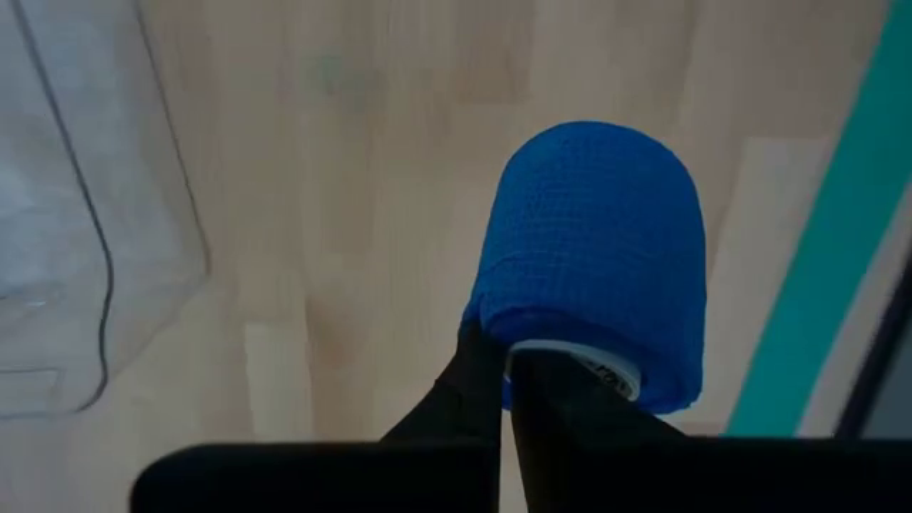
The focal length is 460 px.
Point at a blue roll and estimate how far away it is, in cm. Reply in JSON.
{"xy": [590, 280], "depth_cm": 8.8}
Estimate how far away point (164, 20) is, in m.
0.246
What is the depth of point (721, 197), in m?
0.279
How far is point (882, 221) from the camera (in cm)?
28.4
